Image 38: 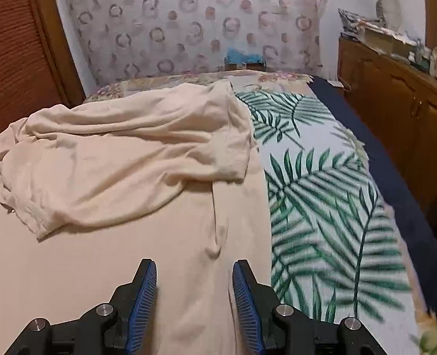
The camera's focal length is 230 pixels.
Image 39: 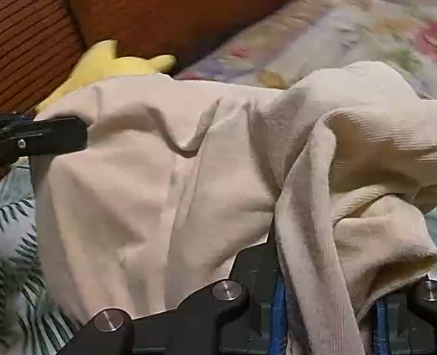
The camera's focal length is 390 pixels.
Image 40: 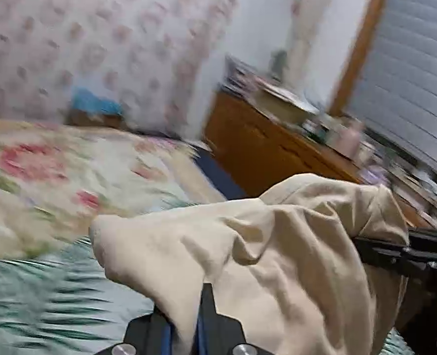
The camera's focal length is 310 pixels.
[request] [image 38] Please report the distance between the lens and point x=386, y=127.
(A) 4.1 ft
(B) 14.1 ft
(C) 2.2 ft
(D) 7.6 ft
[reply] (A) 4.1 ft
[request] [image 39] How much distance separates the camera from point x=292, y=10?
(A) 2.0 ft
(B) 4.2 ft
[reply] (B) 4.2 ft
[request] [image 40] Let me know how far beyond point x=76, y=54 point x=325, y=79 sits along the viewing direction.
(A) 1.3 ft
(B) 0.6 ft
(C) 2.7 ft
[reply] (A) 1.3 ft
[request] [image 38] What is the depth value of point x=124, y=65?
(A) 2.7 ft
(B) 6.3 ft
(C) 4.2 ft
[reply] (B) 6.3 ft
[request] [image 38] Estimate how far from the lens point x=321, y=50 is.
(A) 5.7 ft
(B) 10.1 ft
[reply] (A) 5.7 ft
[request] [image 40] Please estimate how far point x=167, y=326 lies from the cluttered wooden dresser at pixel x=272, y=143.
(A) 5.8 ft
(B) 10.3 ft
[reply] (A) 5.8 ft
